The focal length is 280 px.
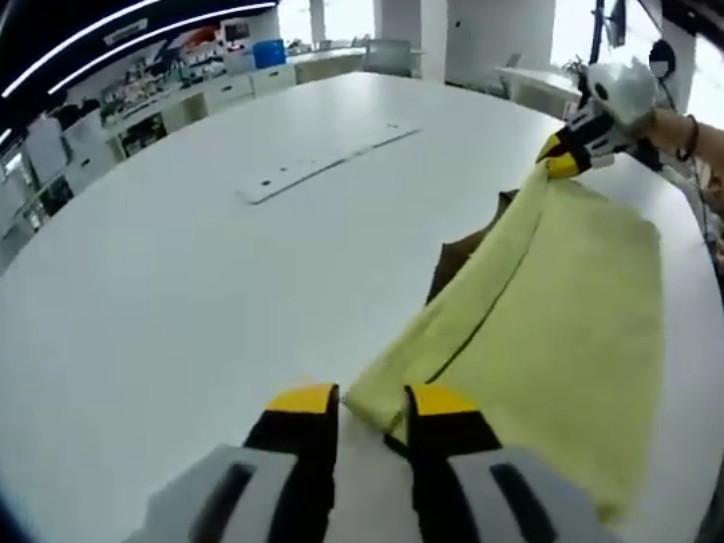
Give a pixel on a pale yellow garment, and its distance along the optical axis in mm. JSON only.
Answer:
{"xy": [558, 314], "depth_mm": 165}

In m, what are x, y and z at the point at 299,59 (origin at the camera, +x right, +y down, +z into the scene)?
(-0.634, -2.071, 2.156)

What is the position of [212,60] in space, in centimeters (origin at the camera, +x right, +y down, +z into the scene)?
(-293.0, -403.1, 374.0)

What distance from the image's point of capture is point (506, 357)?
148 mm

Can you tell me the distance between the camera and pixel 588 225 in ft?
0.75

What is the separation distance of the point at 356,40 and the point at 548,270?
17.509ft

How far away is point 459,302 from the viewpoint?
0.541ft

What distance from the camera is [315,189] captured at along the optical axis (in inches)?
11.63

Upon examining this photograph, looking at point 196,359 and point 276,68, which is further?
point 276,68

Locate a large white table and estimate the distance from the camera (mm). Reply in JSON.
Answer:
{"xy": [170, 301], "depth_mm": 200}

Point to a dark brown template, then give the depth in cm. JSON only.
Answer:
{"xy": [454, 254], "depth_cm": 20.9}

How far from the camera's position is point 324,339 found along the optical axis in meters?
0.17

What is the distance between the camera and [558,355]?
0.478 ft

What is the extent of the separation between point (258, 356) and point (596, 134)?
0.41m

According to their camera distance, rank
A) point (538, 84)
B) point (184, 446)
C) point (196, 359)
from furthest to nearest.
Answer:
point (538, 84), point (196, 359), point (184, 446)

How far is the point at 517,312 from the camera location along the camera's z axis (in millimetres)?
169

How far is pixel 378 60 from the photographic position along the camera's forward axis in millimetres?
2197

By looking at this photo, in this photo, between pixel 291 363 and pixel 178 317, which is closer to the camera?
pixel 291 363

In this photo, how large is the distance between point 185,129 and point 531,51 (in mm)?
4821

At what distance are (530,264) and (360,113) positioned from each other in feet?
1.45

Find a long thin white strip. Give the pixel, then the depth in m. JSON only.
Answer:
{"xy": [324, 165], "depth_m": 0.332}
